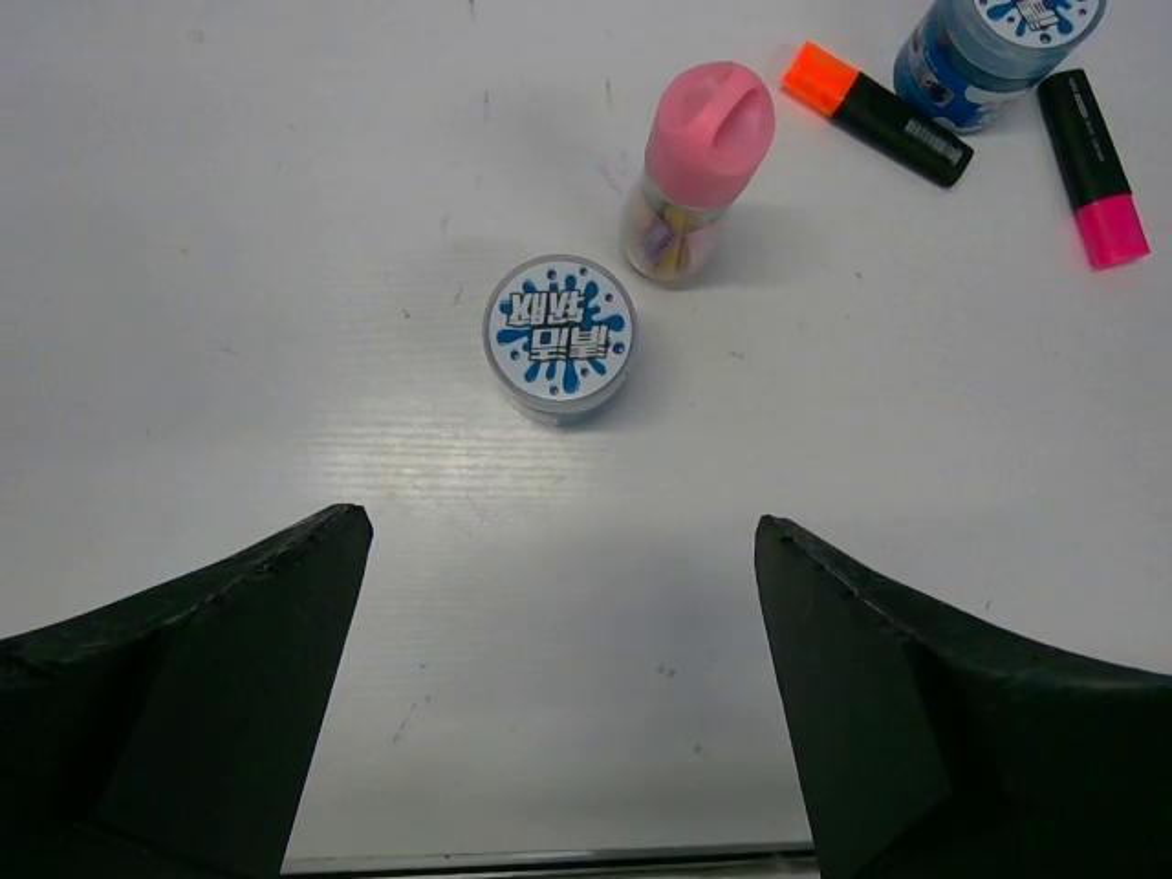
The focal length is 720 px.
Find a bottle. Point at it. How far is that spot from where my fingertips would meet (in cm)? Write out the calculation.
Where the fingertips would meet: pixel (556, 526), depth ≈ 14.9 cm
Bottle: pixel (715, 127), depth ≈ 23.6 cm
Ahead = object depth − fingertip depth = 23.6 − 14.9 = 8.7 cm
Right of the fingertips ≈ 4.9 cm
Down from the fingertips ≈ -12.2 cm
Straight-line distance = √(ahead² + right² + down²) = √(8.7² + 4.9² + (-12.2)²) = 15.8 cm
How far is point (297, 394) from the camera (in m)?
0.35
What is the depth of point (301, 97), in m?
0.37
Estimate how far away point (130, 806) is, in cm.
7.6
